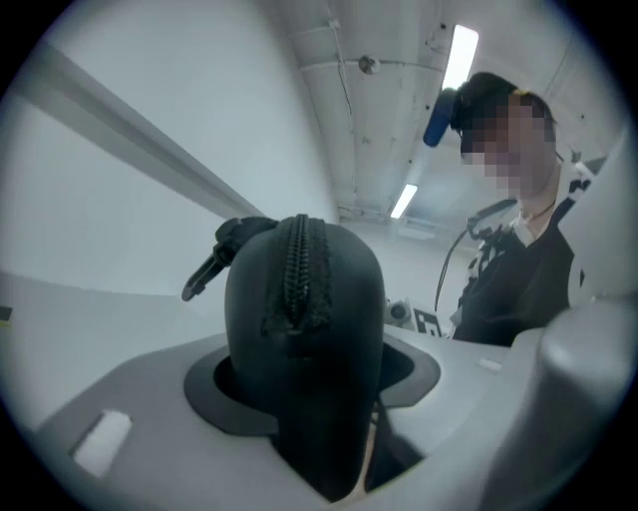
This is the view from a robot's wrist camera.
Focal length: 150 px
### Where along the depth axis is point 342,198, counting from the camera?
roughly 3.45m

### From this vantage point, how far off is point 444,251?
roughly 3.39m

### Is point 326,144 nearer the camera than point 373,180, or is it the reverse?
point 326,144

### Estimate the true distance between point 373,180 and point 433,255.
roughly 2.63m

